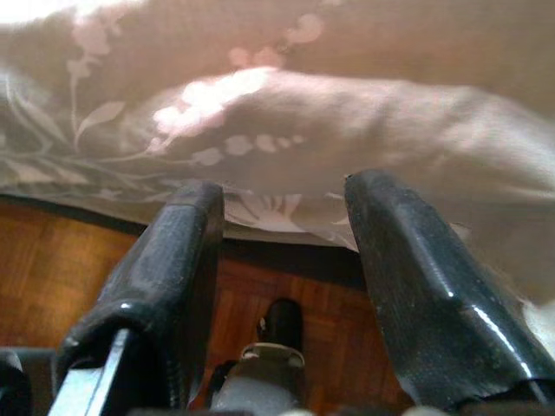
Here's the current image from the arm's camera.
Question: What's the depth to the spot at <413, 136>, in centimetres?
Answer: Around 13.4 cm

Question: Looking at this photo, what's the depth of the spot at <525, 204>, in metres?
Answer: Around 0.132 m

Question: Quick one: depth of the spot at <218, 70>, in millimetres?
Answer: Around 146 mm

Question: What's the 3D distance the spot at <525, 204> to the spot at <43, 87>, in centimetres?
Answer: Around 22.0 cm

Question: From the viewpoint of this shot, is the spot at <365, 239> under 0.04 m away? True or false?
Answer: False

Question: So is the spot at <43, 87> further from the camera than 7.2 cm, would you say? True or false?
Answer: True

